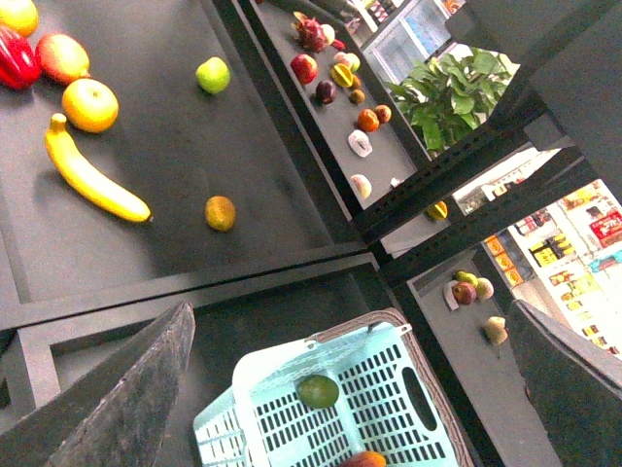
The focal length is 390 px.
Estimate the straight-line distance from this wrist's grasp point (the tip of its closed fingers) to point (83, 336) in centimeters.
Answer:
47.1

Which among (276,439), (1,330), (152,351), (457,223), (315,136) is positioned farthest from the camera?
(315,136)

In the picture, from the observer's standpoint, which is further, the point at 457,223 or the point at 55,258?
the point at 457,223

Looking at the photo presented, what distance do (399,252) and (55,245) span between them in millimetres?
823

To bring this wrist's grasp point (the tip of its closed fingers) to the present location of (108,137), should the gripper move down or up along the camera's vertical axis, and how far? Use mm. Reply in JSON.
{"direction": "up", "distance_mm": 206}

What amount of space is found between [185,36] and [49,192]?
67.2 cm

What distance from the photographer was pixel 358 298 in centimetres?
96.3

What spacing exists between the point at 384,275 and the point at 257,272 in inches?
15.60

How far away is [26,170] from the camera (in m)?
0.580

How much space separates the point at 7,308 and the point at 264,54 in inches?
38.67

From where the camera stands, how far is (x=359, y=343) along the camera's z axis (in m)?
0.674

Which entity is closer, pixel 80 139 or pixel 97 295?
pixel 97 295

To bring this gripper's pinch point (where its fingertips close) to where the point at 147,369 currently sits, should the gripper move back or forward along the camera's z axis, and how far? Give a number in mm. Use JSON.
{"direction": "back", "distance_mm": 26}

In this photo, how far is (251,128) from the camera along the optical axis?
3.387ft

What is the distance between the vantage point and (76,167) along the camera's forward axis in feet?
1.971

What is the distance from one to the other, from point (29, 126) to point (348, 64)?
1.299 meters

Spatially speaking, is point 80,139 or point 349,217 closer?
point 80,139

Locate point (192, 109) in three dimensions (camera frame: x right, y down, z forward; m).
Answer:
(-0.280, -0.306, 0.915)

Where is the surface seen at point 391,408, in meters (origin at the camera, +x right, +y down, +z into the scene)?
(0.143, 0.301, 0.687)

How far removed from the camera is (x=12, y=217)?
53.6 centimetres

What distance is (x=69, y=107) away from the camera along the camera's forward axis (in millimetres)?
648

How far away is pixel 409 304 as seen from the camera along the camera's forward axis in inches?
39.74

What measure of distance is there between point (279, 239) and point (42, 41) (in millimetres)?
567

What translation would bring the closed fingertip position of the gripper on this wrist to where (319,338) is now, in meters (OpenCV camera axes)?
(0.002, 0.109, 0.409)

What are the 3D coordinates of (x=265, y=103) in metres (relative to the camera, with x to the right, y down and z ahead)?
(-0.132, -0.395, 1.134)

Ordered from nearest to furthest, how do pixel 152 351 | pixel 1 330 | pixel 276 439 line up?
pixel 152 351, pixel 1 330, pixel 276 439

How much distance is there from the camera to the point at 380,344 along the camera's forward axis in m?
0.701
